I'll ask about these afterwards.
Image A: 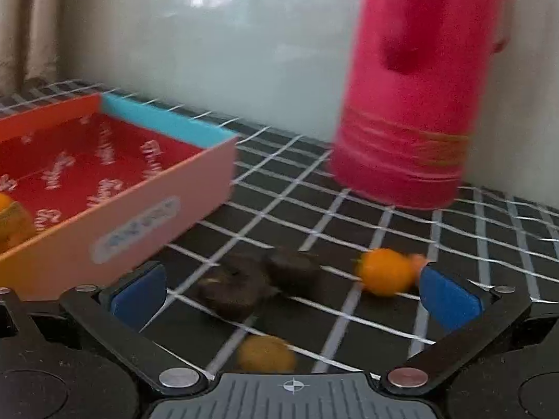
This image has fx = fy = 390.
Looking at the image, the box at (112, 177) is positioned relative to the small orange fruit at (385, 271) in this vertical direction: up.
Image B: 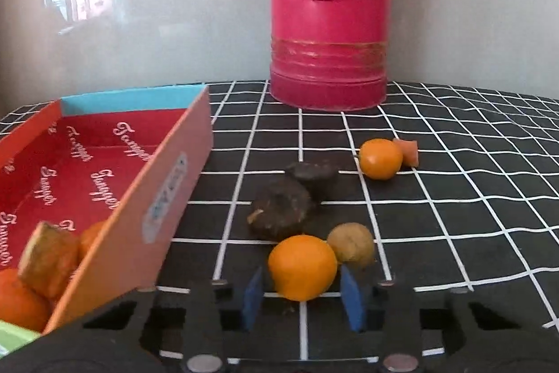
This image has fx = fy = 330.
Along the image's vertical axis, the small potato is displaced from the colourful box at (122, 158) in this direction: down.
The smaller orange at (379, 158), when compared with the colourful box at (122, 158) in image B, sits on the right.
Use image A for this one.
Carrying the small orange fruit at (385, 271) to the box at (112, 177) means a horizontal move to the left in the frame.
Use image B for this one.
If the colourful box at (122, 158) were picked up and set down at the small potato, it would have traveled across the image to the right.
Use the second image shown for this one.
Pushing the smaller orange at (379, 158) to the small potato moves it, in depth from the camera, closer
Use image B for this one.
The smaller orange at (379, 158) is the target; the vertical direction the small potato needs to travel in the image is up.
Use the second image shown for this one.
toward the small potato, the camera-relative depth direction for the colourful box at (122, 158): closer
